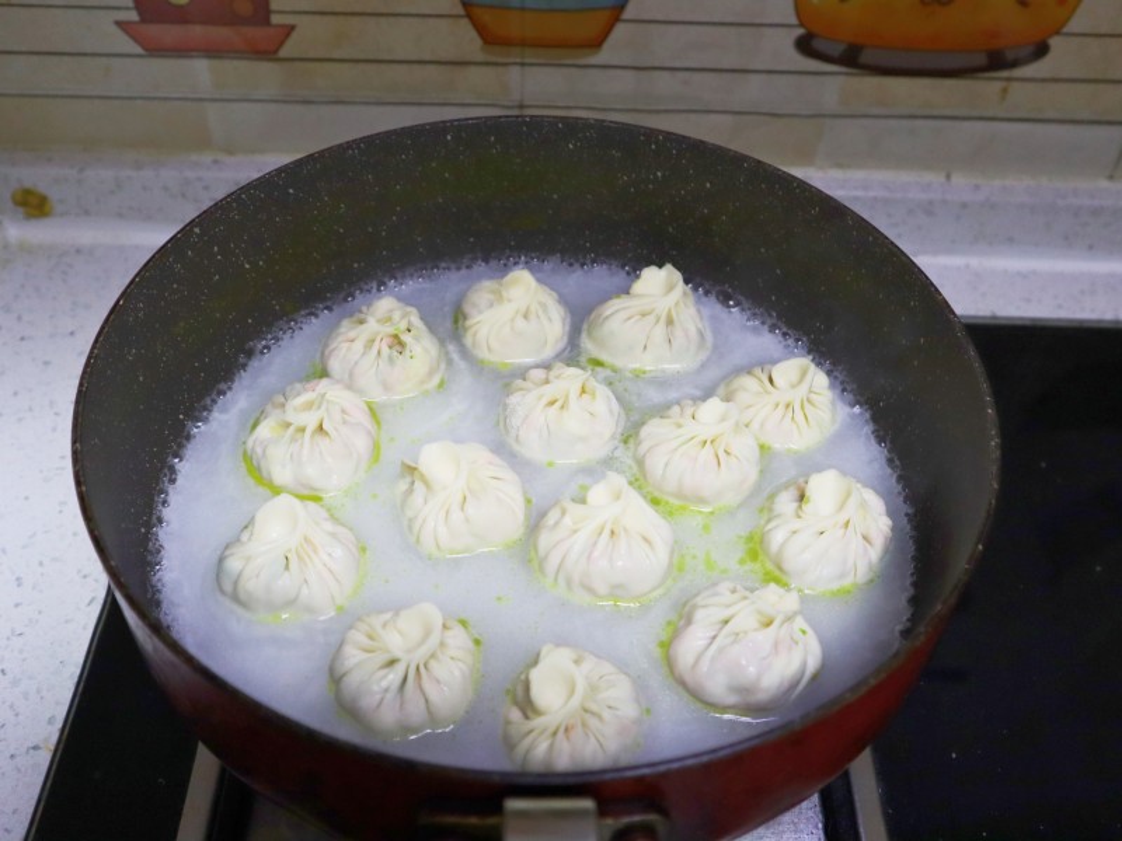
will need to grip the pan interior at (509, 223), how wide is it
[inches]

12.6 inches

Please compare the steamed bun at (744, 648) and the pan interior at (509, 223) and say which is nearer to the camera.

the steamed bun

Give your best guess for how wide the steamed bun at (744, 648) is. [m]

0.050 metres

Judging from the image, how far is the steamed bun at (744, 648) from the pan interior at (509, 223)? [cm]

23.0 centimetres

